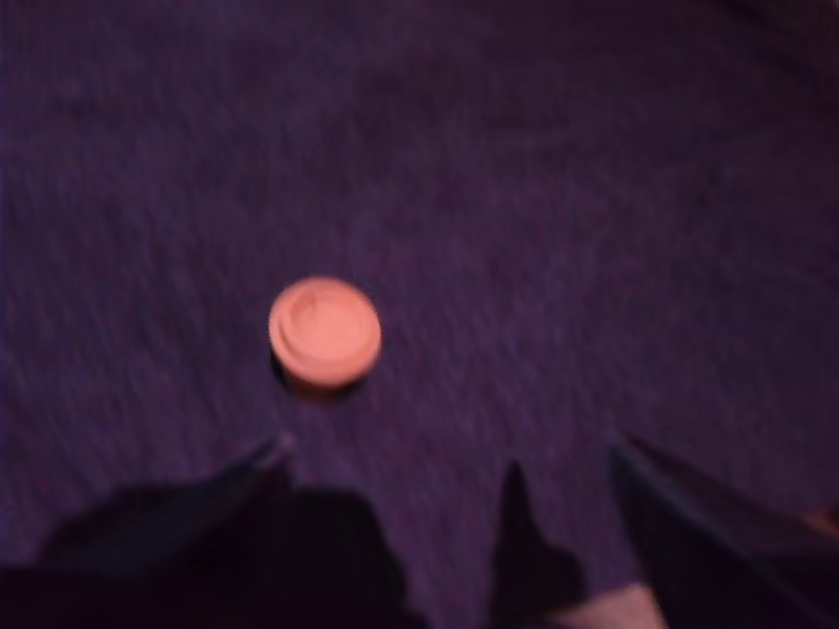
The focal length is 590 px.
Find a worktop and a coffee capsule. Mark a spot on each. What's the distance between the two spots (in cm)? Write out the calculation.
Worktop: at (591, 198), depth ≈ 26.5 cm
Coffee capsule: at (327, 332), depth ≈ 16.0 cm
Offset in the image plane ≈ 11.7 cm
Depth offset = 26.5 - 16.0 = 10.5 cm
Straight-line distance = √(offset in the image plane² + depth offset²) = √(11.7² + 10.5²) = 15.7 cm
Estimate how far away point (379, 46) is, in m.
0.270
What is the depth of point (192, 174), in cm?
20.7
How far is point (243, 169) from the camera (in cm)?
21.5
